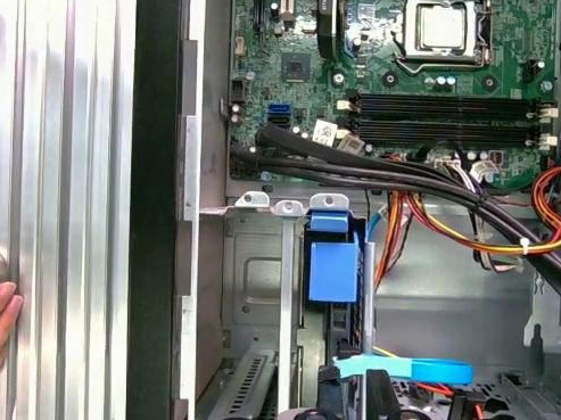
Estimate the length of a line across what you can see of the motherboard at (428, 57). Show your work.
Real size ≈ 24.3 cm
Endpoints: (233, 54), (554, 60)
Size in pixels = sqrt((554 - 233)^2 + (60 - 54)^2) = 321 px
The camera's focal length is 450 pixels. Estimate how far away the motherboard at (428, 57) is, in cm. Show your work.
Distance from the camera = focal length * real size / size in pixels = 450 * 24.3 / 321 = 34.1 cm
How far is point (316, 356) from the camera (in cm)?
20.5
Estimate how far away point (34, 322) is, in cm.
35.9
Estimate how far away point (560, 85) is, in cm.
35.0
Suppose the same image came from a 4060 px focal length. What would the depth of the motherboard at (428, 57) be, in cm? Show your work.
Distance from the camera = focal length * real size / size in pixels = 4060 * 24.3 / 321 = 307.3 cm
